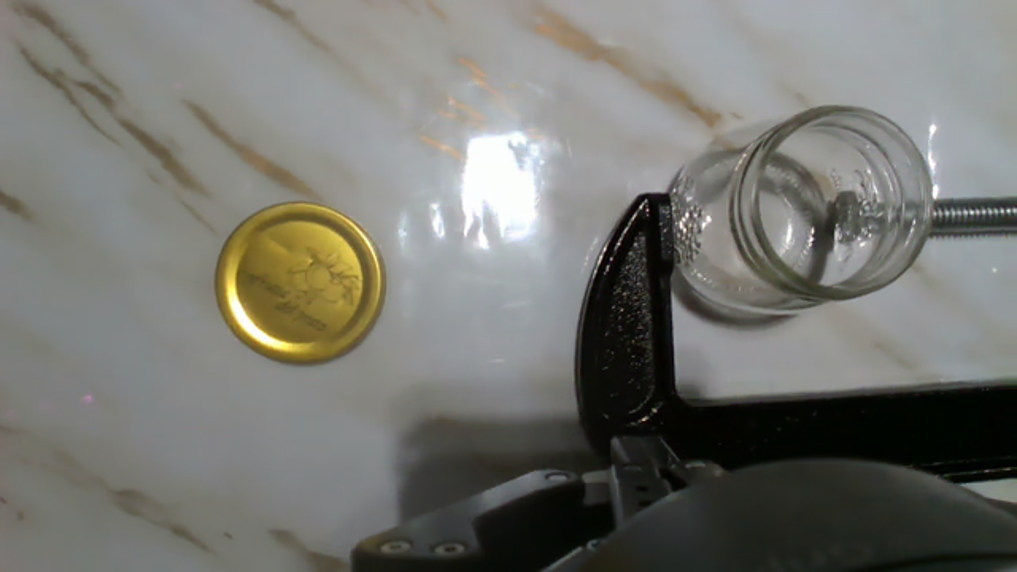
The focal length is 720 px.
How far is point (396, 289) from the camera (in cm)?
33.0
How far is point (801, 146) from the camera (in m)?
0.332
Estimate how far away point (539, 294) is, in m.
0.335
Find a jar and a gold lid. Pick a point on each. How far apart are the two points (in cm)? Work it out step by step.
Jar: pixel (803, 196), depth: about 34.1 cm
Gold lid: pixel (302, 270), depth: about 31.6 cm
Gap across the image: about 23.2 cm
Depth gap = 34.1 - 31.6 = 2.5 cm
Total distance = sqrt(gap across the image^2 + depth gap^2) = sqrt(23.2^2 + 2.5^2) = 23.3 cm
